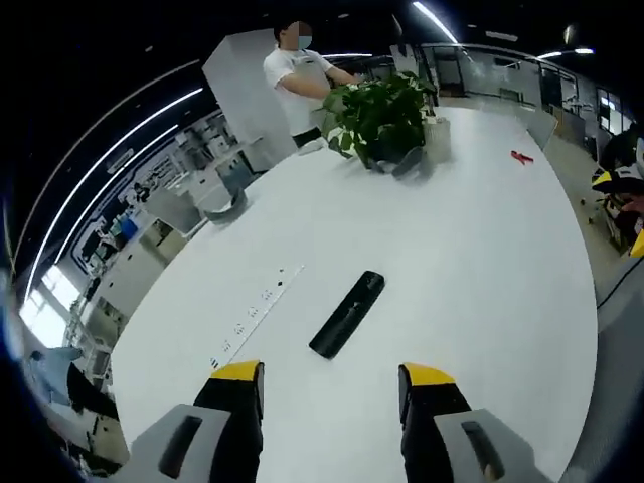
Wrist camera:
The vector from the remote at [347, 313] to point [410, 315] has a length of 9.1 cm.
In the comparison between point [250, 391] and the remote at [347, 313], the closer to the camera is point [250, 391].
Straight-line distance, point [177, 305] to point [290, 410]: 44.5 cm.
Out of point [338, 116] and point [312, 137], the one further from the camera is point [312, 137].
